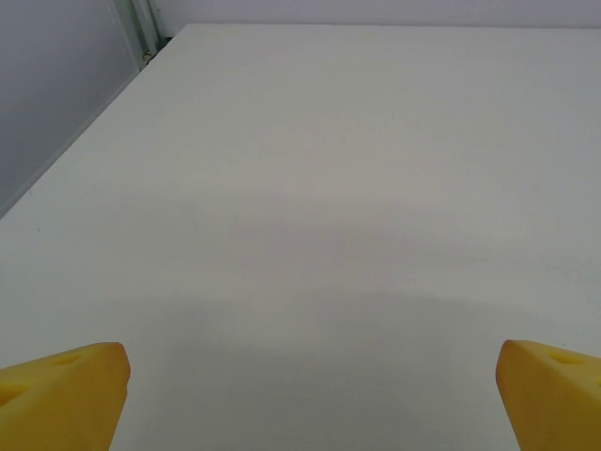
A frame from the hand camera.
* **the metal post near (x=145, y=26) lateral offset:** left by 18 cm
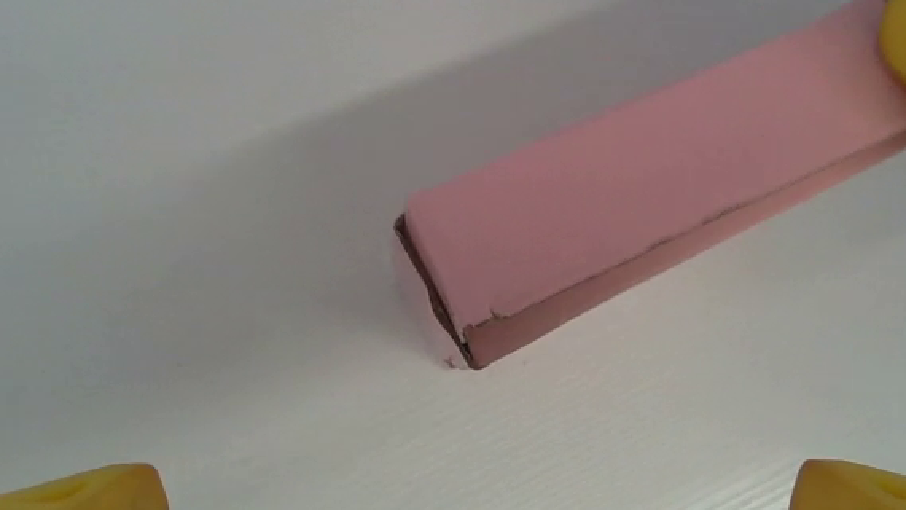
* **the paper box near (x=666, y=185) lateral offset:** right by 5 cm
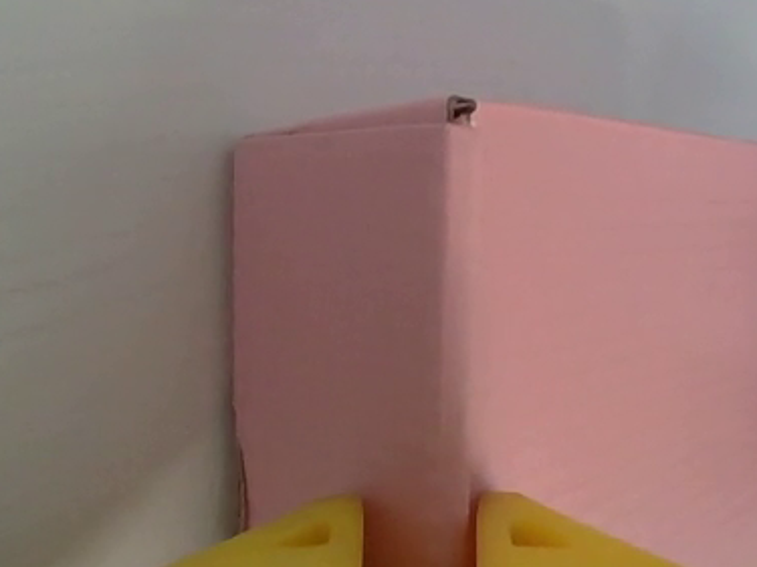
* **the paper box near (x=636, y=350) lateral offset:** right by 4 cm
